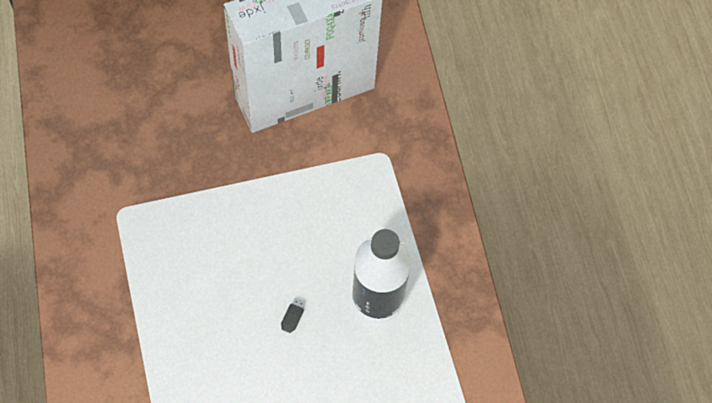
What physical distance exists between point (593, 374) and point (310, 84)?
3.304 ft

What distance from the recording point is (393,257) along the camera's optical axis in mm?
1218

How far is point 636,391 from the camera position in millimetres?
2139

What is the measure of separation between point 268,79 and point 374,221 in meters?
0.21

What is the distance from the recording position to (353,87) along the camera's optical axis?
1464 millimetres

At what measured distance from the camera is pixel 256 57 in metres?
1.31

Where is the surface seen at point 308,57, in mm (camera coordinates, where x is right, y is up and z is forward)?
(-56, 169, 1356)

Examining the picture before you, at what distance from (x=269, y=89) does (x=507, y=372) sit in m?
0.43

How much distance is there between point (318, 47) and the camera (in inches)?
53.02

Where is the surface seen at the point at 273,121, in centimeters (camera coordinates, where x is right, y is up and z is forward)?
(-10.4, 10.1, 145.0)

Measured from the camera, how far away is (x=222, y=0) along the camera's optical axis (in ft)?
5.06

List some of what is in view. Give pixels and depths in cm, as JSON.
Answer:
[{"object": "box", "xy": [300, 54], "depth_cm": 134.4}]

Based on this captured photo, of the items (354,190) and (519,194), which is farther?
(519,194)

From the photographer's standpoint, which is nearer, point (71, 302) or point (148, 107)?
point (71, 302)

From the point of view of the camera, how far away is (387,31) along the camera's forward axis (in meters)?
1.53

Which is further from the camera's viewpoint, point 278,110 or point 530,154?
point 530,154

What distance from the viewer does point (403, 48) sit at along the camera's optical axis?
151.7 cm

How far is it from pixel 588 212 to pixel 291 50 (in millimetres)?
1129
